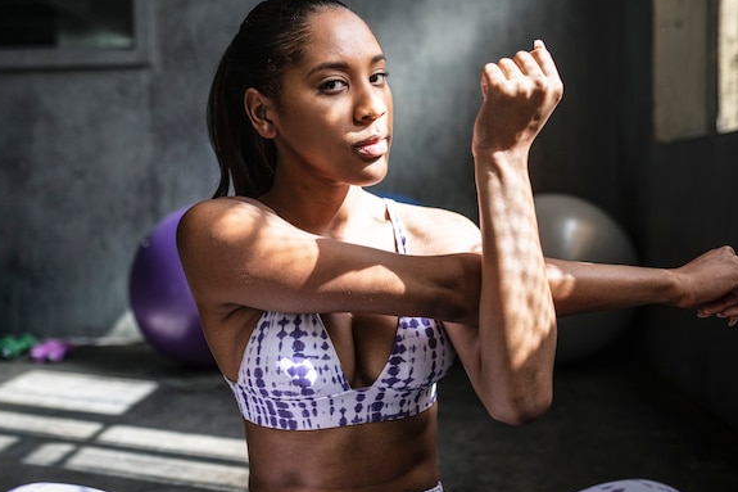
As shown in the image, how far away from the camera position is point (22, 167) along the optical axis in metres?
4.51

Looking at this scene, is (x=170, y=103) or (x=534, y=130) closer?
(x=534, y=130)

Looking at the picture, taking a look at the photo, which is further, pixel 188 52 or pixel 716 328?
pixel 188 52

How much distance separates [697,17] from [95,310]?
3304 mm

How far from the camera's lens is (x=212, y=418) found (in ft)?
9.94

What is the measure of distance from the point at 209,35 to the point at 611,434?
296cm

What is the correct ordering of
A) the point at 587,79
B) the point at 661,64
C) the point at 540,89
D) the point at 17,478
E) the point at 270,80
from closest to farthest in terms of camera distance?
the point at 540,89
the point at 270,80
the point at 17,478
the point at 661,64
the point at 587,79

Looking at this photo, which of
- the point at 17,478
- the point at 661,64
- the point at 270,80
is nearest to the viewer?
the point at 270,80

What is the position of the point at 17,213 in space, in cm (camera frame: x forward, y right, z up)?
(452, -190, 17)

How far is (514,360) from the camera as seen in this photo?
1092 mm

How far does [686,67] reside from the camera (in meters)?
3.48

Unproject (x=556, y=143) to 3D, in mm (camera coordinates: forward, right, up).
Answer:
(4455, 993, 544)

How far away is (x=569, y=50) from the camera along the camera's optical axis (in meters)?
4.38

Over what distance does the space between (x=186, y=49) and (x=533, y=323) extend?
12.4ft

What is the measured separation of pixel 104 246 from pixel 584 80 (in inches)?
107

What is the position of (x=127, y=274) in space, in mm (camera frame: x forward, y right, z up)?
(4555, -1311, -153)

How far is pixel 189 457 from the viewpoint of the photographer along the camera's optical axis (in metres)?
2.62

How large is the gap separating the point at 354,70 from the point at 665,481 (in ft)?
5.45

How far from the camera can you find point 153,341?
364 centimetres

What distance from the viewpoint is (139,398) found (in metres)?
3.33

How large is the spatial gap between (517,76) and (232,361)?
57 centimetres

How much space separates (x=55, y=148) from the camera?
14.8 feet

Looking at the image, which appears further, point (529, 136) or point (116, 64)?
point (116, 64)
